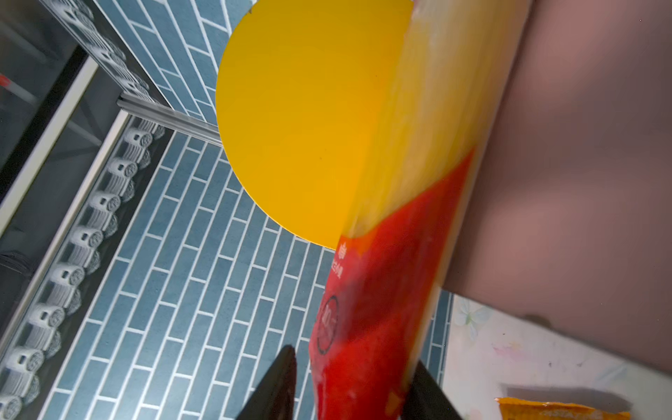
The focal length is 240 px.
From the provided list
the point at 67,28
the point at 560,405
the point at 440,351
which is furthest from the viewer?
the point at 440,351

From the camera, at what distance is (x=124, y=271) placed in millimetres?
521

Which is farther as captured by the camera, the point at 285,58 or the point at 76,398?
the point at 76,398

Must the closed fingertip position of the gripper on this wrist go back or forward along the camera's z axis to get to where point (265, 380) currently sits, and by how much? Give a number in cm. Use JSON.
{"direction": "back", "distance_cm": 1.9}

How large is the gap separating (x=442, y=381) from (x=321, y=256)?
434 millimetres

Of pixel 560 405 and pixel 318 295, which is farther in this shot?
pixel 318 295

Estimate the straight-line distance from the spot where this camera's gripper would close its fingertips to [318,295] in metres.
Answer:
0.542

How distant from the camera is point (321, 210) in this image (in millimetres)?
174

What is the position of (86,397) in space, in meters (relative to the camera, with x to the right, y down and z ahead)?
(-0.511, 0.332, 0.474)

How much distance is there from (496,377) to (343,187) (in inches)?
20.85

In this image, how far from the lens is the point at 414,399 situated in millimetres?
62

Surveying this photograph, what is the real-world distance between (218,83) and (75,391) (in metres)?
0.678

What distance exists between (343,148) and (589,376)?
46.8 centimetres

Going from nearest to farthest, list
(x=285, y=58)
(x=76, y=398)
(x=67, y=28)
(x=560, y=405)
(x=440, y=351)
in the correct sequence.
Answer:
1. (x=285, y=58)
2. (x=560, y=405)
3. (x=67, y=28)
4. (x=76, y=398)
5. (x=440, y=351)

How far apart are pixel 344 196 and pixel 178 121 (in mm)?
607

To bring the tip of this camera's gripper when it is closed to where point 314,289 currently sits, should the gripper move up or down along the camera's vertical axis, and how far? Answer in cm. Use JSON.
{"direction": "down", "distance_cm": 12.2}

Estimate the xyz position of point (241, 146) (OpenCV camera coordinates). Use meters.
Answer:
(-0.070, -0.047, 0.165)

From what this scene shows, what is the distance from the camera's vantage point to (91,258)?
51.1cm

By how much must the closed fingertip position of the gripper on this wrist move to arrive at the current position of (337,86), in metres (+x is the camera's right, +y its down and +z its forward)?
(-0.002, -0.143, 0.081)

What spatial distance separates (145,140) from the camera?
57.6cm

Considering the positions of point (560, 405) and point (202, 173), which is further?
point (202, 173)

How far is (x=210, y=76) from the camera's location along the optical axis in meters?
0.421

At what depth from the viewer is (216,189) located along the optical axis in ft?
1.960

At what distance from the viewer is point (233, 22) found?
30.8 centimetres

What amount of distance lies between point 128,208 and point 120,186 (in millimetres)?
53

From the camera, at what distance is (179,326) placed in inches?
20.85

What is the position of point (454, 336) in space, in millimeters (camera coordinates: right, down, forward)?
(287, 279, 604)
